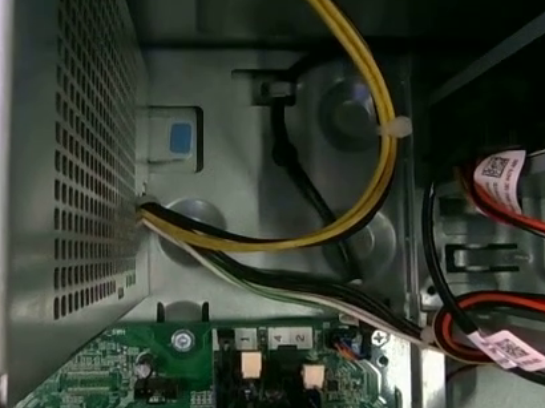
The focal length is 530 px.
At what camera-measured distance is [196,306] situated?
20.1 centimetres

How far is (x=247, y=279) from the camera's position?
190 millimetres

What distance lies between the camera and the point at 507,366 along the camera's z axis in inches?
5.54

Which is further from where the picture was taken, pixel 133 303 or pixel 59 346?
pixel 133 303

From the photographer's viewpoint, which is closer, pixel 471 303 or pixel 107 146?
pixel 107 146

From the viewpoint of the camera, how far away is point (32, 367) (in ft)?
0.20

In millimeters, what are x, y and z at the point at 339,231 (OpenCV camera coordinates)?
(19, 8, 157)

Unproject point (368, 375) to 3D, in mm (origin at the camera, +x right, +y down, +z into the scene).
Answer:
(36, 64, 199)

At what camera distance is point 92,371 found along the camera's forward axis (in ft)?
0.61

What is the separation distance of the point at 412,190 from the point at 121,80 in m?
0.13

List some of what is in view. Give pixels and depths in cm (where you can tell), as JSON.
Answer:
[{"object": "looping yellow cable", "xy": [375, 83]}, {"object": "perforated silver metal box", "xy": [72, 156], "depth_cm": 8.2}]

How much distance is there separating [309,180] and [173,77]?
0.224 feet

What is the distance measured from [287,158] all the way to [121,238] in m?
0.09

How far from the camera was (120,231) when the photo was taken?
13.3 cm

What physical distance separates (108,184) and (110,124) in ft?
0.05

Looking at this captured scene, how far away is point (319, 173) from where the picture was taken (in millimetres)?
215

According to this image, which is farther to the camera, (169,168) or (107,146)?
(169,168)

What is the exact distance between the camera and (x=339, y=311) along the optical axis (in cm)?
19.9
